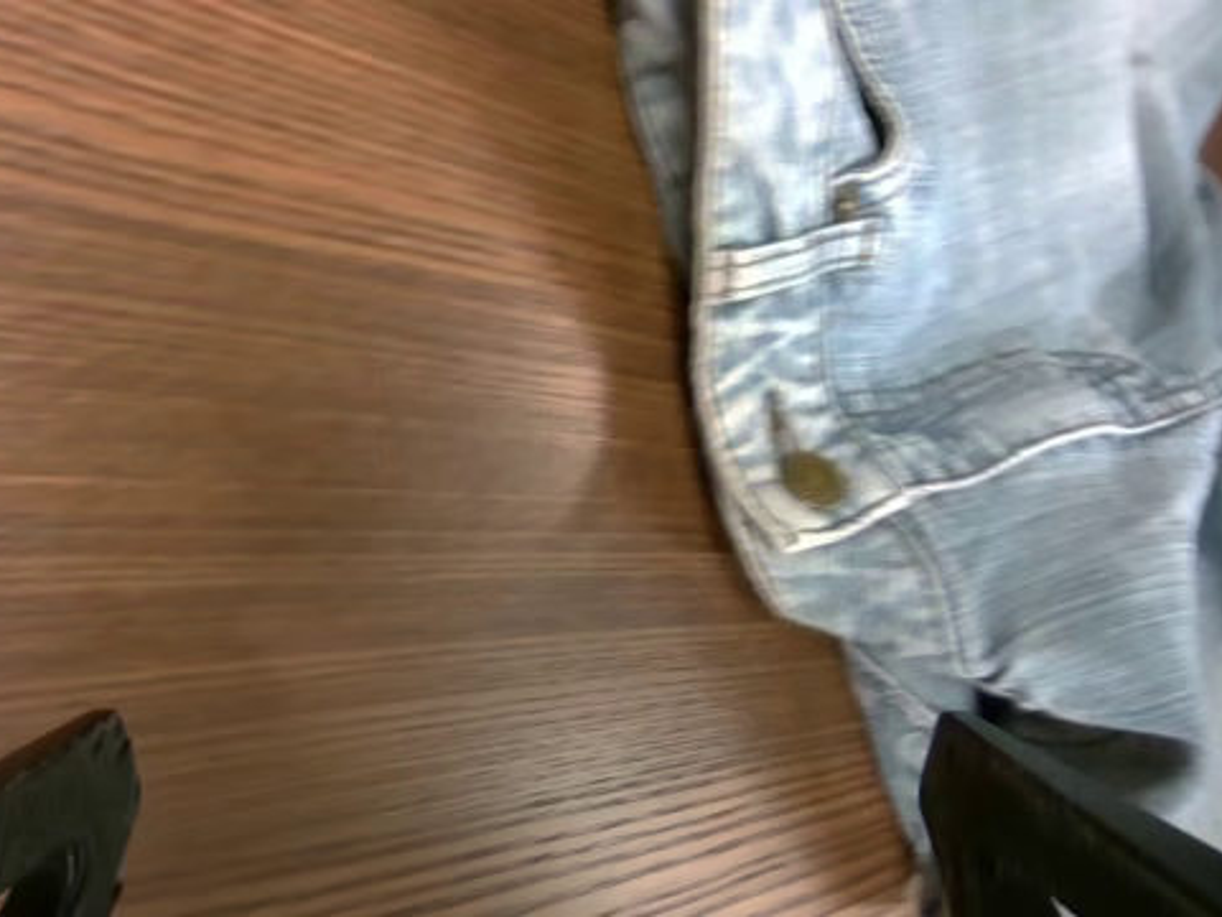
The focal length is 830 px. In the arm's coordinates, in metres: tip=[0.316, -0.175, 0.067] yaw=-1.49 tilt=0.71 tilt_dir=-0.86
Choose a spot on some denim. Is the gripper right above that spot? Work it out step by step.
Denim: pixel (955, 238)
Spot straight below the gripper: (286, 607)
Error right in the image ≈ 0.185 m
Error up in the image ≈ 0.089 m
Image right, in the arm's axes = (cos(yaw), sin(yaw)) = (cos(-1.49), sin(-1.49)) = (0.081, -0.997)
Image up, in the arm's axes = (-sin(yaw), cos(yaw)) = (0.997, 0.081)
Move = error right × image right + error up × image up = 0.185 × (0.081, -0.997) + 0.089 × (0.997, 0.081) = (0.104, -0.177) m
New position = tip + move = (0.316, -0.175) + (0.104, -0.177) = (0.420, -0.352) m
Length of the move = √(0.104² + (-0.177)²) = 0.205 m
Lined up (within 0.02 m)? 0.205 ≥ 0.02, so no
